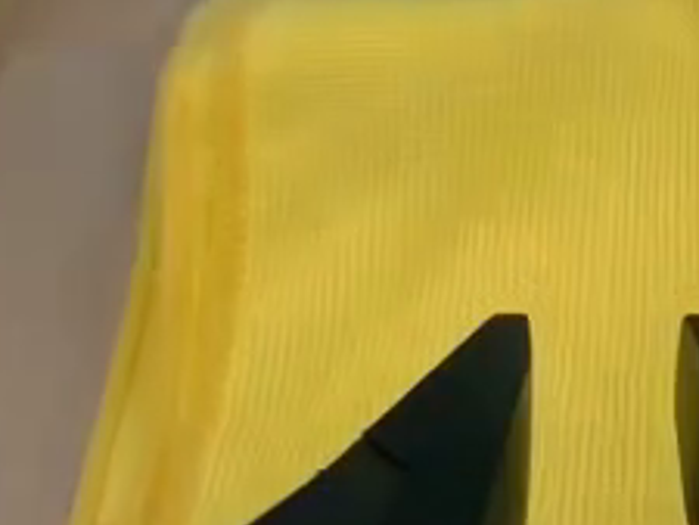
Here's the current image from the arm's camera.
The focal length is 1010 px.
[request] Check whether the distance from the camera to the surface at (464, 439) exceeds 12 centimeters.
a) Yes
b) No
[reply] b) No
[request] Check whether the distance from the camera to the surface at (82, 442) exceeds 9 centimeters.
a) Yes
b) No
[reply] a) Yes
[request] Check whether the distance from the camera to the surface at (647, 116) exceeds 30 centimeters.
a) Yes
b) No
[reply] b) No
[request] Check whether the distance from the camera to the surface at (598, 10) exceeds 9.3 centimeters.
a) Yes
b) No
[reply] a) Yes
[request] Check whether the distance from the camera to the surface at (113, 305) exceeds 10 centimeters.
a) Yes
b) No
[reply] a) Yes
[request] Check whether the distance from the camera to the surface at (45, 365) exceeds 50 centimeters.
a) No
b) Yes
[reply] a) No
